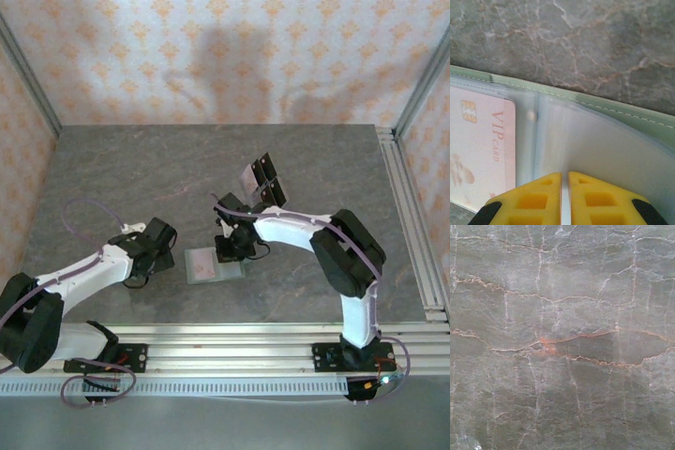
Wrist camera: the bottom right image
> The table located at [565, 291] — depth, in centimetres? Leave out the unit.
12.7
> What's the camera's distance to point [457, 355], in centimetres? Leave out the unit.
13.0
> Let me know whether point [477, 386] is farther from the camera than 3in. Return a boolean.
true
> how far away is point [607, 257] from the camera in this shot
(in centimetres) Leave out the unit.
12.7
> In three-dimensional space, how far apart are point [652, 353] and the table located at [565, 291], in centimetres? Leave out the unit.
5.1
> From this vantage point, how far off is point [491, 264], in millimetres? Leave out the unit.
131
